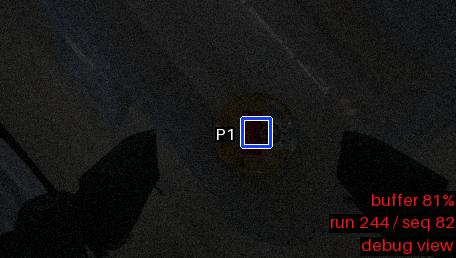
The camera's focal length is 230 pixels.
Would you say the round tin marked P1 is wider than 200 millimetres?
no
